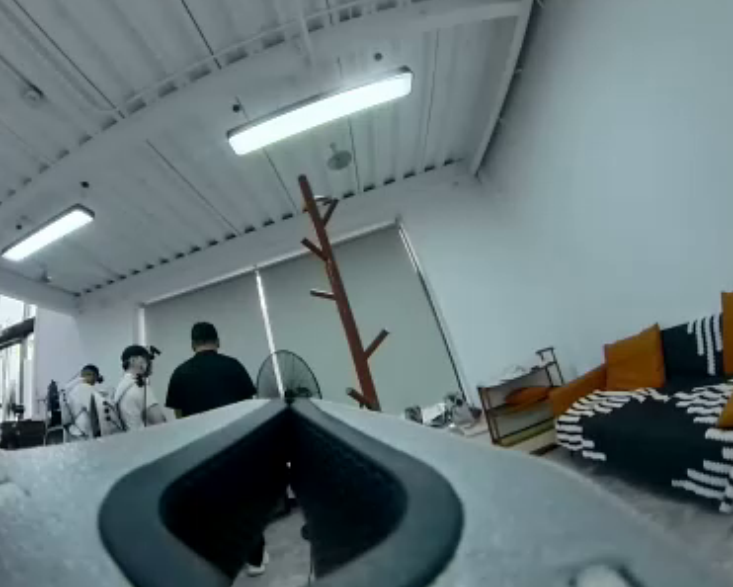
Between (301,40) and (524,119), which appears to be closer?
(301,40)

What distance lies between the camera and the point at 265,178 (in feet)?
8.062

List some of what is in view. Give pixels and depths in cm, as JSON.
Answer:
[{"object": "stand", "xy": [336, 287], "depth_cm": 79.5}]

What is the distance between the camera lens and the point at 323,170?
8.651 feet

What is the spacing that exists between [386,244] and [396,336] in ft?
3.339

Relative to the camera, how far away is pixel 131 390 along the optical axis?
4.953 feet

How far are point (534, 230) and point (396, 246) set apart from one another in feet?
4.627

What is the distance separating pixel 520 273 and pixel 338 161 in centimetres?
214.3

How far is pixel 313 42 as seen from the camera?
132.1 centimetres

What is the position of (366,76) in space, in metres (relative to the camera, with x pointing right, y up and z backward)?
(0.062, 1.519, -1.804)

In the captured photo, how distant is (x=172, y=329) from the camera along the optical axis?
3.234 metres

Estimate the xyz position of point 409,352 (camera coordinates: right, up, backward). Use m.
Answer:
(0.443, -0.596, -3.066)

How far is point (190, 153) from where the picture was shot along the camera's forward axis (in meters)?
1.851

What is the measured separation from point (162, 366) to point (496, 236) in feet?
13.643

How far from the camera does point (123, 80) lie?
1.108m

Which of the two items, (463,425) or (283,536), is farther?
(463,425)

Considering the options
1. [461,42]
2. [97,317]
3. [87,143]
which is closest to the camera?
[87,143]

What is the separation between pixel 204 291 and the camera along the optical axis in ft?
10.896
